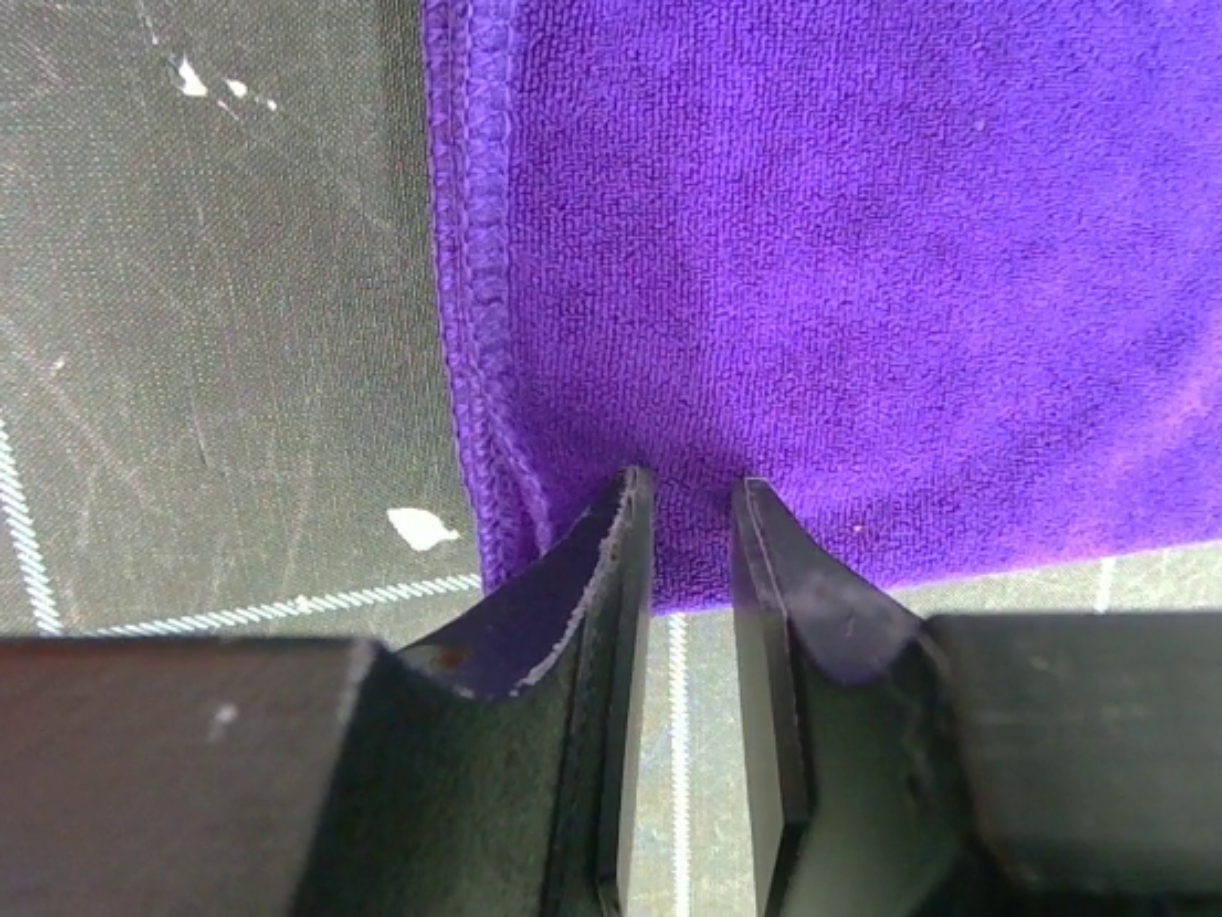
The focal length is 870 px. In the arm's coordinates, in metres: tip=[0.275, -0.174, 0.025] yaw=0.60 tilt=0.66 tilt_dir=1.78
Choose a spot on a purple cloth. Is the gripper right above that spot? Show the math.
Purple cloth: pixel (960, 197)
Spot straight below the gripper: (686, 492)
Error right in the picture ≈ 0.047 m
Error up in the picture ≈ 0.050 m
Picture right, in the arm's axes = (cos(yaw), sin(yaw)) = (cos(0.60), sin(0.60)) = (0.825, 0.565)
Picture up, in the arm's axes = (-sin(yaw), cos(yaw)) = (-0.565, 0.825)
Move = error right × picture right + error up × picture up = 0.047 × (0.825, 0.565) + 0.050 × (-0.565, 0.825) = (0.011, 0.068) m
Target = tip + move = (0.275, -0.174) + (0.011, 0.068) = (0.286, -0.106) m
Length of the move = √(0.011² + 0.068²) = 0.069 m
Lined up (within 0.02 m)? 0.069 ≥ 0.02, so no
